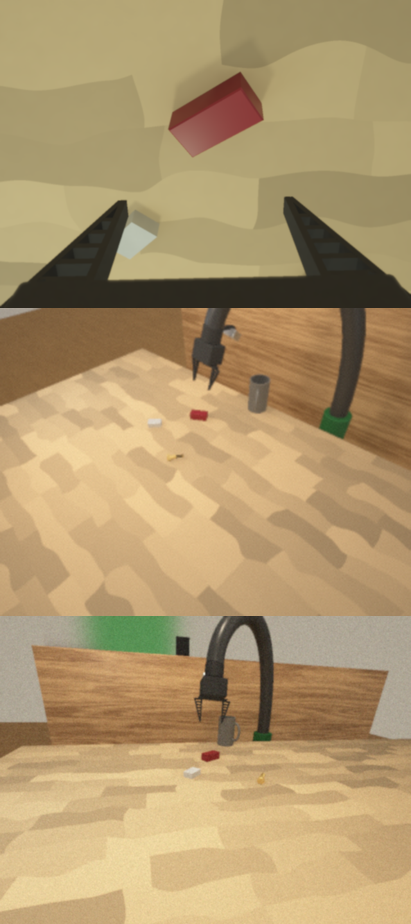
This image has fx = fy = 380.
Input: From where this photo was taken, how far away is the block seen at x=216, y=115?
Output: about 25 centimeters
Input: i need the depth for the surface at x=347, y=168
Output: about 30 centimeters
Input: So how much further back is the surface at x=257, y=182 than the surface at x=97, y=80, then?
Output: about 5 centimeters
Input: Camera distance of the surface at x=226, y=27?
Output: about 24 centimeters
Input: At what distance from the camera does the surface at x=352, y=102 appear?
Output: about 26 centimeters
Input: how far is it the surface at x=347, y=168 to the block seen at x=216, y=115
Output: about 12 centimeters
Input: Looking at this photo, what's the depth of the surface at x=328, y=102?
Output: about 27 centimeters
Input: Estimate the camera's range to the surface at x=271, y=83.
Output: about 26 centimeters
